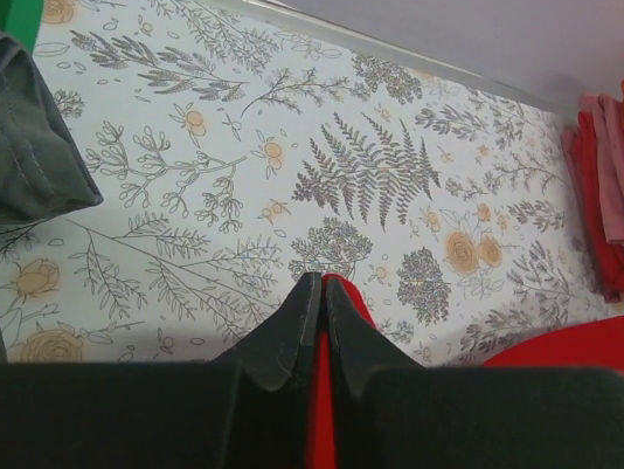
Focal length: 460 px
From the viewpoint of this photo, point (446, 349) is 14.4 in away.
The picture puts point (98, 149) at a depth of 10.4 in.
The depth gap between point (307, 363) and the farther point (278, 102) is 10.3 in.
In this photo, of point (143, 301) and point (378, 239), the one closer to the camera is point (143, 301).
